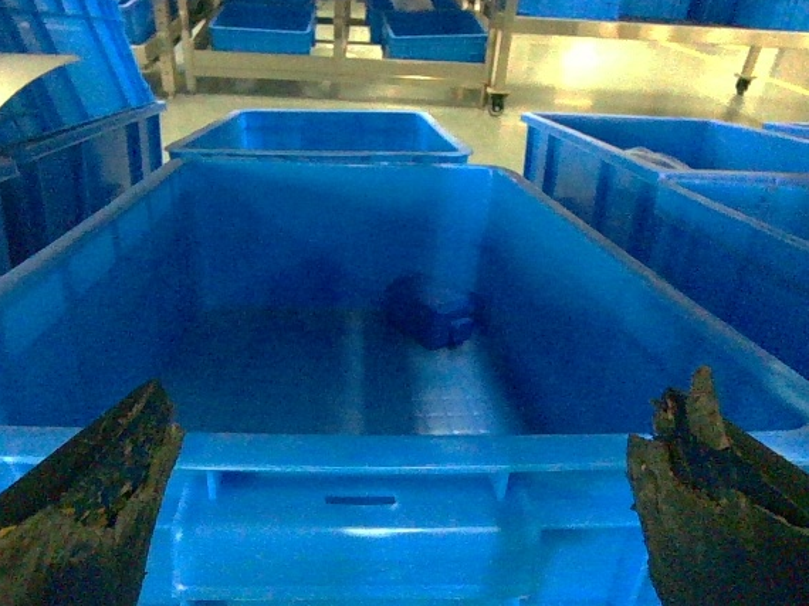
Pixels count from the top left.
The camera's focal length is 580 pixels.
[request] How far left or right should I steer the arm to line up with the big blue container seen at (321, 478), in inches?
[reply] Left: 0.8 inches
